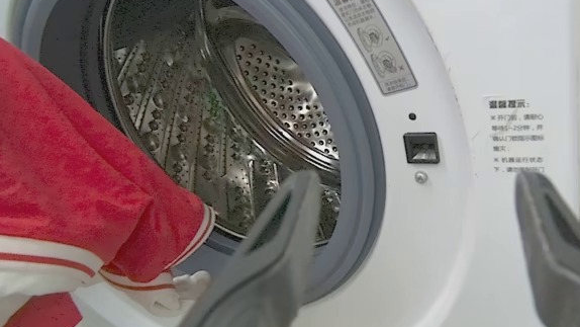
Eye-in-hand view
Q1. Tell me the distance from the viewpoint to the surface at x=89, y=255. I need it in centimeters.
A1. Roughly 31.5 centimeters from the viewpoint.

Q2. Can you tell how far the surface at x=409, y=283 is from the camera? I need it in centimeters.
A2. Approximately 38.4 centimeters.

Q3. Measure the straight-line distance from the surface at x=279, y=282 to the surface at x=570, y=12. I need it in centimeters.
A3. Just about 21.7 centimeters.

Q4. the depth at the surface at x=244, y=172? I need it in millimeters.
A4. It's about 826 millimeters away.

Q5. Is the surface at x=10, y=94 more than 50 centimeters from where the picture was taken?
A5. nope

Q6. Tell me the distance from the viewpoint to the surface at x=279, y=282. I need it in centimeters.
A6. Somewhere near 8.5 centimeters.

